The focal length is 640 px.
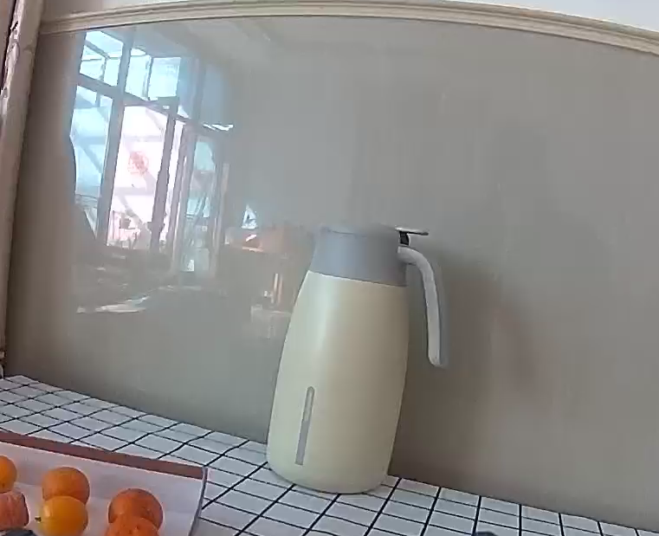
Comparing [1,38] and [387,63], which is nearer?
[387,63]

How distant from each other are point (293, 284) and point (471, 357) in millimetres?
236

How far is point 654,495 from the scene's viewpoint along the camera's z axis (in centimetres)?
66.4

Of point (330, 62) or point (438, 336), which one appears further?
point (330, 62)

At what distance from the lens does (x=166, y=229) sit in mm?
863

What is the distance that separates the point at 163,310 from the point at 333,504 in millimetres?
384

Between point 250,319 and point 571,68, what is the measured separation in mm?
513

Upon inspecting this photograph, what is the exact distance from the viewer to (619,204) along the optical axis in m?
0.70

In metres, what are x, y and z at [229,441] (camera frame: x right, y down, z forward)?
(-0.119, 0.208, 0.753)

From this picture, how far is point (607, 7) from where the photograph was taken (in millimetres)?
724

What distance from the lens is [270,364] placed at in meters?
0.81

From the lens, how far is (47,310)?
915 millimetres

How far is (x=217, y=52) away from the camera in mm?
853

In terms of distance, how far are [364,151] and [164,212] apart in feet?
0.93

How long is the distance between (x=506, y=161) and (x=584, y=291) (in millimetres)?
174

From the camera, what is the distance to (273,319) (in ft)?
2.66

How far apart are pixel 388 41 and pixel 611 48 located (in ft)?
0.91

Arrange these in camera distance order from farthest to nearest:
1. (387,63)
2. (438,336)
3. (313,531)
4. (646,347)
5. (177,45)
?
(177,45) > (387,63) > (646,347) > (438,336) > (313,531)

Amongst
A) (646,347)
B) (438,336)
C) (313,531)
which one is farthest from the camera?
(646,347)

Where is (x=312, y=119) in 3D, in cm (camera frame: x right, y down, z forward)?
(-1.9, -19.0, 81.0)

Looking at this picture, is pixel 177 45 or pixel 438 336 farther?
pixel 177 45

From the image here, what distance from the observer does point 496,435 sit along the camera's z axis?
0.72 meters

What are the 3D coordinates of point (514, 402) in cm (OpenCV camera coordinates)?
(21.8, 14.9, 72.1)
